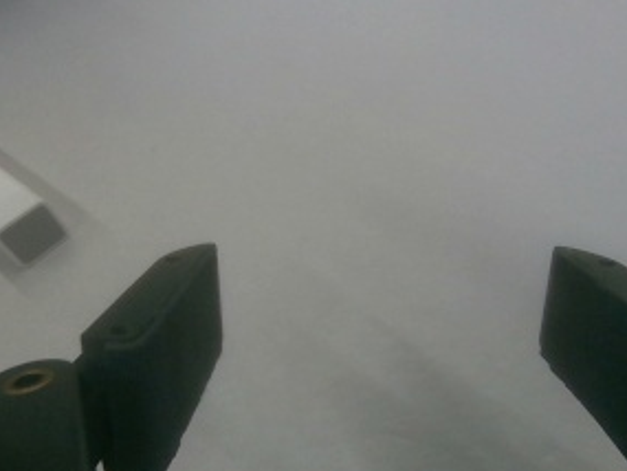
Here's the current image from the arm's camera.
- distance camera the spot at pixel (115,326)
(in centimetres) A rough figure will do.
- About 7 centimetres.
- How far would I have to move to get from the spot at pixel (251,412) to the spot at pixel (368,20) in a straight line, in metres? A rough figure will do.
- About 0.20 metres apart.
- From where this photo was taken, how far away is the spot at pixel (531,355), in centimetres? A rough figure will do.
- Approximately 14 centimetres.
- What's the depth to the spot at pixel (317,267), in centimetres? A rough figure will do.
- I'd say 16 centimetres.
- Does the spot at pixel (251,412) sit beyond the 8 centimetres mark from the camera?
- yes
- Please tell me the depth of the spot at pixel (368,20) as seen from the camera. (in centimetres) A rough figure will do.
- Depth: 25 centimetres.
